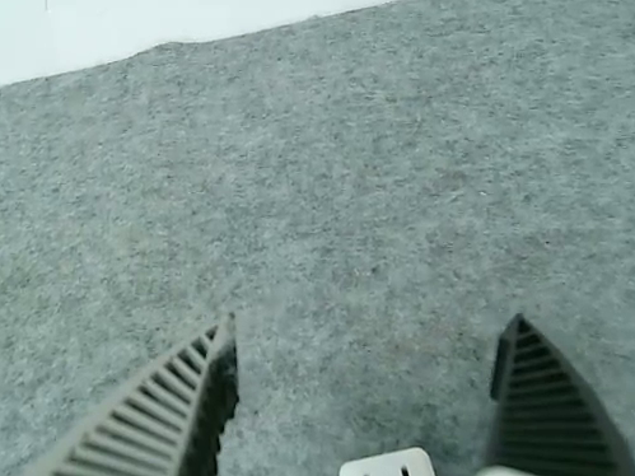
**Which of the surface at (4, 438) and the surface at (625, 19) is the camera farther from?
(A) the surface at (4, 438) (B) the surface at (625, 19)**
B

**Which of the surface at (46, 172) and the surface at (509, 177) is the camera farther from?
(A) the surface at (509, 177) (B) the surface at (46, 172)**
B

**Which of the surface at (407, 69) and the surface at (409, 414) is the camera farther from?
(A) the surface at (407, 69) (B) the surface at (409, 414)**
A

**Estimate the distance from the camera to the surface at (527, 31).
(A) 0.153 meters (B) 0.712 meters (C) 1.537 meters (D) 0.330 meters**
D

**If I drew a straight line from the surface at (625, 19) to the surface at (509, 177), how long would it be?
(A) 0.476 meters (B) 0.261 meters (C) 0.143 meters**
C

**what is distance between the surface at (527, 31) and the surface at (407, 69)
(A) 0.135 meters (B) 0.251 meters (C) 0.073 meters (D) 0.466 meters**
C

